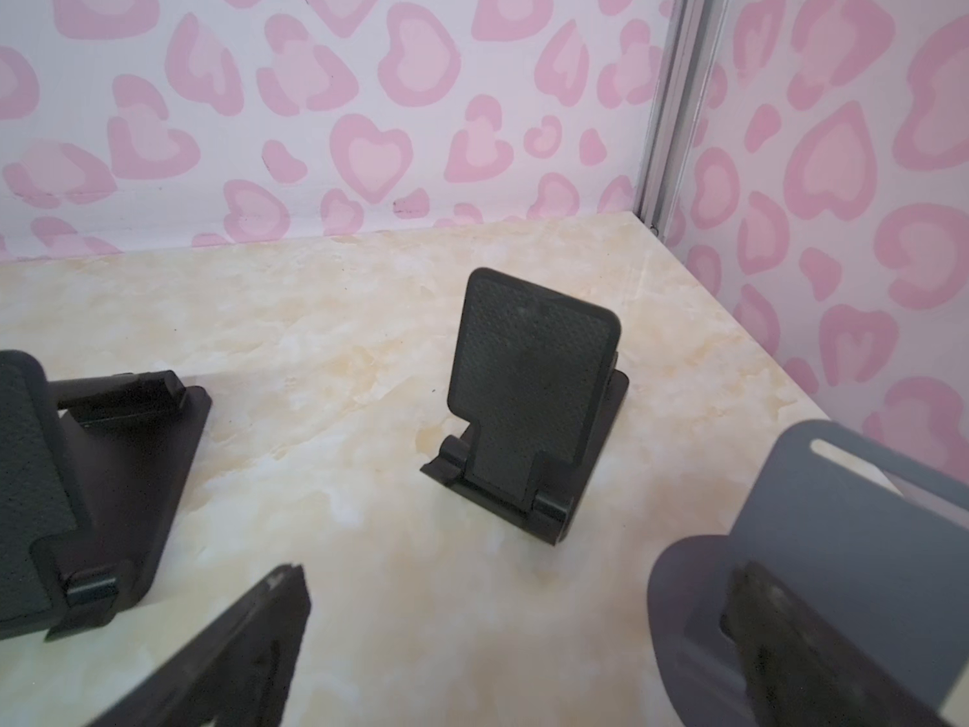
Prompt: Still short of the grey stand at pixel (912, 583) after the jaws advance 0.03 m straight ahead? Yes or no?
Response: No.

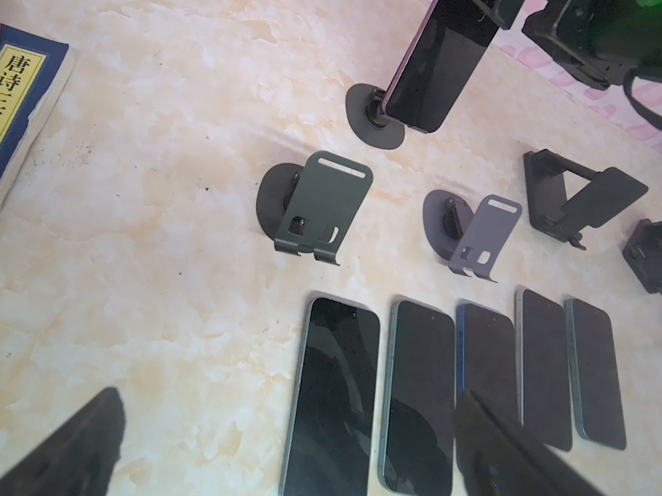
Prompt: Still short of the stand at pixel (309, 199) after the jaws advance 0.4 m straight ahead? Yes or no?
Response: No.

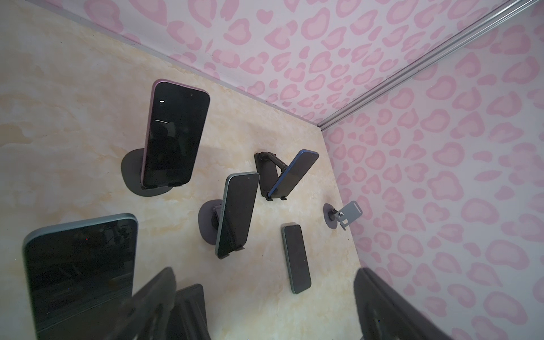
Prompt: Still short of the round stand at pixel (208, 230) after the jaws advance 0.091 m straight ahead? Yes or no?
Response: Yes.

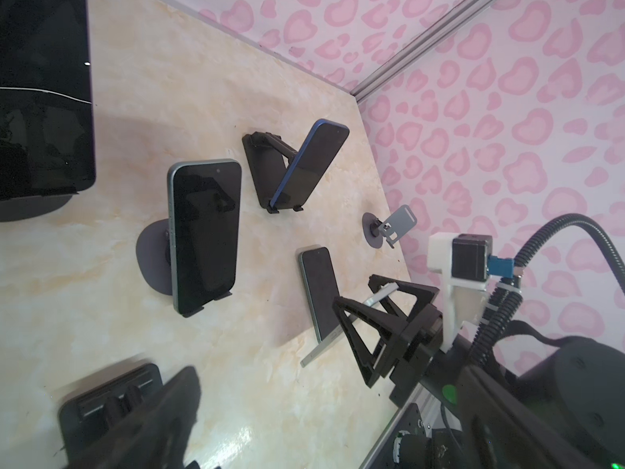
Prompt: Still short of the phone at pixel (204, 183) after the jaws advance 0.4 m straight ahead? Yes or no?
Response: No.

